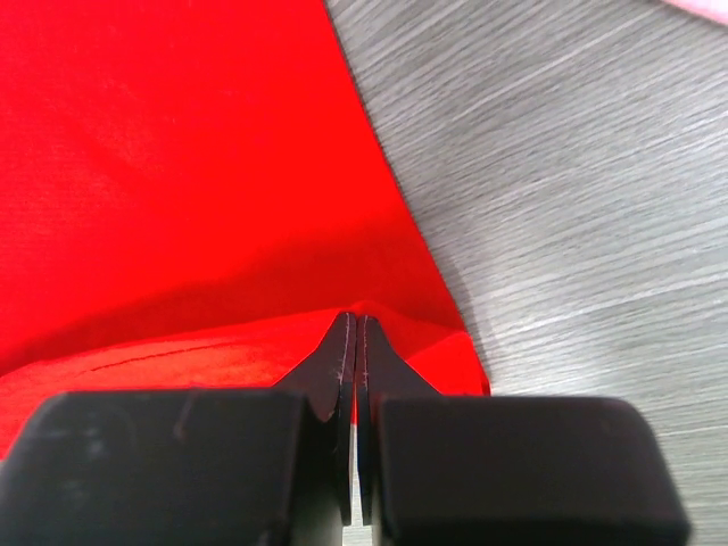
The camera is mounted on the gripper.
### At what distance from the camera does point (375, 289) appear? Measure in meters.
Around 0.204 m

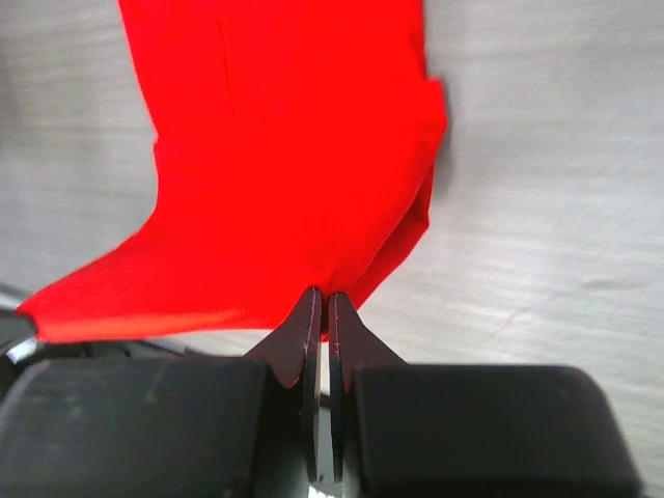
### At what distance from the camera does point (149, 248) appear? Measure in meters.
Around 0.314 m

